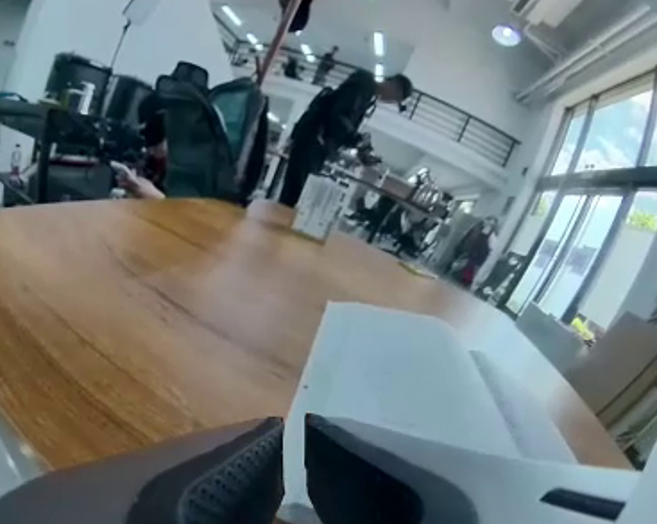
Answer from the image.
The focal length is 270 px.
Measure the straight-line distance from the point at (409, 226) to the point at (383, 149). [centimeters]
about 363.6 centimeters
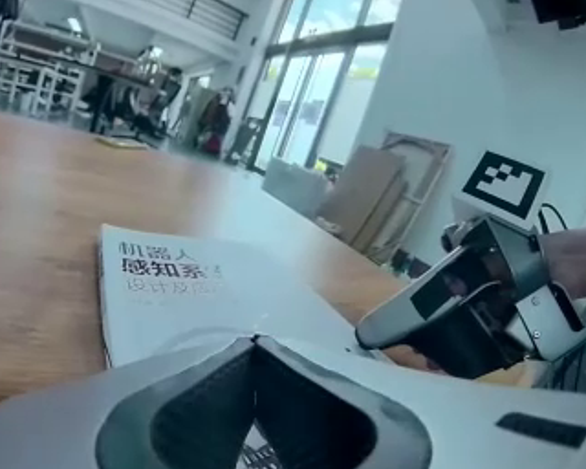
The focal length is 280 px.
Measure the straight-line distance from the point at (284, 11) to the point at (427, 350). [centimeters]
about 605.2 centimeters
